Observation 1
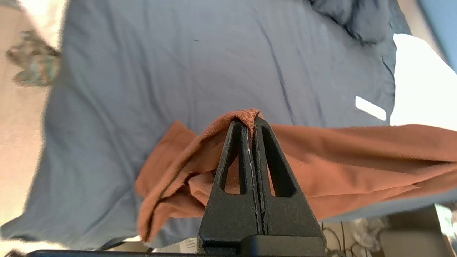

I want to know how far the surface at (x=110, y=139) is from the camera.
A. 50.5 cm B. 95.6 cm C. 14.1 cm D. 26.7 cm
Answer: A
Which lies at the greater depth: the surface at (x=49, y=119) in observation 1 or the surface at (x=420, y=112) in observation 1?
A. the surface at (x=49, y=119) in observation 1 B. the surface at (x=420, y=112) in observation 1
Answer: B
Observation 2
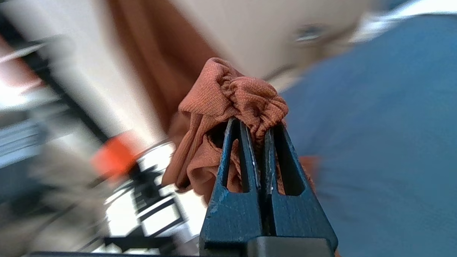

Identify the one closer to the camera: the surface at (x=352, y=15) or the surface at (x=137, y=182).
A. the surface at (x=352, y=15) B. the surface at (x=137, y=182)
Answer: B
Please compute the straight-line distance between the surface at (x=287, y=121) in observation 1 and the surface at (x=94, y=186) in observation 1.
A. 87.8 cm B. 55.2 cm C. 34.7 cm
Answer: B
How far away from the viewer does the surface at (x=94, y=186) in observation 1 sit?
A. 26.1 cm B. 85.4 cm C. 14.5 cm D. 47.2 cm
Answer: D
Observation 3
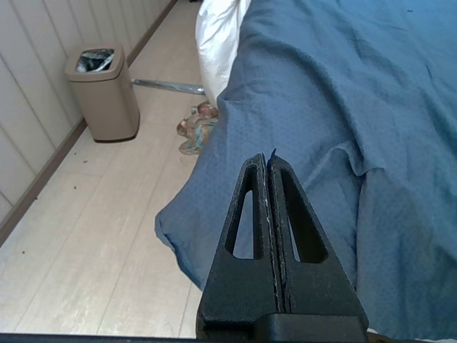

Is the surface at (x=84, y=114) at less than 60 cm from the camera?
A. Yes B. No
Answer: B
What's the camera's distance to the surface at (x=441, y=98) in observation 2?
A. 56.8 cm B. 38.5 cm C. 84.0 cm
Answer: A
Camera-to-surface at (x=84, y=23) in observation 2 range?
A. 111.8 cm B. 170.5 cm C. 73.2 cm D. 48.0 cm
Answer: A
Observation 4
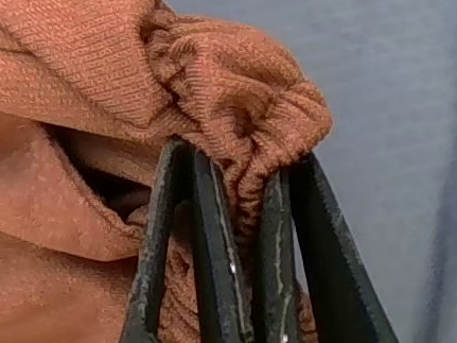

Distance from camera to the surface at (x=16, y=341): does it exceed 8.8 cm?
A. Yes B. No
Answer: A
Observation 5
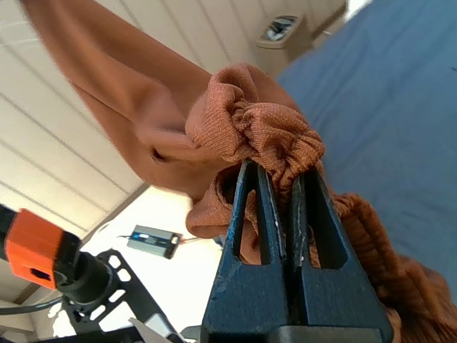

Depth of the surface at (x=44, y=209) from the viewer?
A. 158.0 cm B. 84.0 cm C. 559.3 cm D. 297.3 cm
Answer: A
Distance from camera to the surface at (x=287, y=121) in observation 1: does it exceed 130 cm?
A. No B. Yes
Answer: A
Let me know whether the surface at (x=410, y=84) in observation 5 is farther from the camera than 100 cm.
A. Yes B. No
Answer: B
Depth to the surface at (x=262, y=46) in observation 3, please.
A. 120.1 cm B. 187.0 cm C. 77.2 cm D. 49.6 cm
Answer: D
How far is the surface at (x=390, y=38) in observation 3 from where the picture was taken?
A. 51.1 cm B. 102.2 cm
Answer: A
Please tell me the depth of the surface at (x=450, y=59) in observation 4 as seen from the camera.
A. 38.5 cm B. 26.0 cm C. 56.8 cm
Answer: B
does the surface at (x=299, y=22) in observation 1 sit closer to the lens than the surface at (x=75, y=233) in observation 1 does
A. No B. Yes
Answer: A
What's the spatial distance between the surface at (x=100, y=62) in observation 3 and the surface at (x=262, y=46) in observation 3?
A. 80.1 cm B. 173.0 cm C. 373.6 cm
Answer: A
